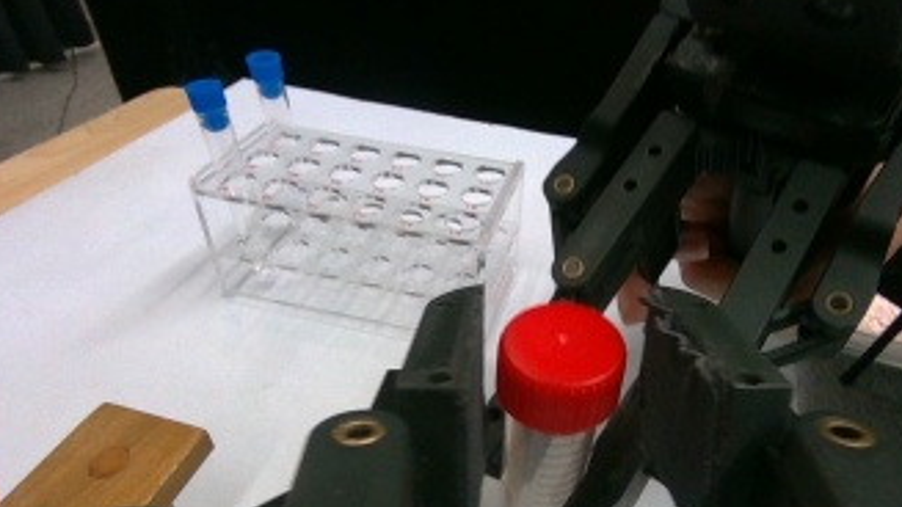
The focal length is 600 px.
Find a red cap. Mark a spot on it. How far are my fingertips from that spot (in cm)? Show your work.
Where the fingertips would meet: pixel (561, 357), depth ≈ 11.4 cm
Red cap: pixel (561, 348), depth ≈ 9.8 cm
Ahead = object depth - fingertip depth = 9.8 - 11.4 = -1.6 cm
Right of the fingertips ≈ -0.1 cm
Down from the fingertips ≈ -0.2 cm
Total distance = sqrt(ahead^2 + right^2 + down^2) = sqrt((-1.6)^2 + (-0.1)^2 + (-0.2)^2) = 1.6 cm
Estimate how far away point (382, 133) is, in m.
0.499
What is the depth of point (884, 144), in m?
0.125
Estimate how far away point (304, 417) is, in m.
0.281
